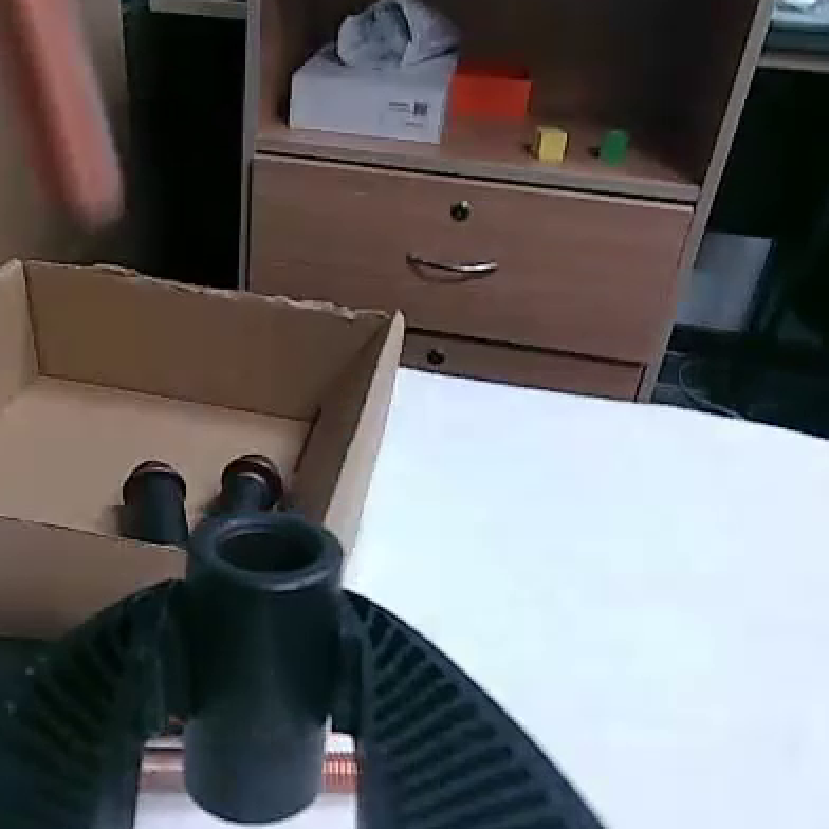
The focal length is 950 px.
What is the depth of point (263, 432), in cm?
39.4
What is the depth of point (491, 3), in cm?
139.2
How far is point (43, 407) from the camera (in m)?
0.398
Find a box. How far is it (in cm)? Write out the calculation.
Position in the image: (339, 100)
Edge pixels: (293, 83), (447, 100)
Apparent span = sqrt((447 - 293)^2 + (100 - 83)^2) = 155 px
Physical span ≈ 20.9 cm
Distance = focal length * physical span / apparent span = 950 * 20.9 / 155 = 128.1 cm
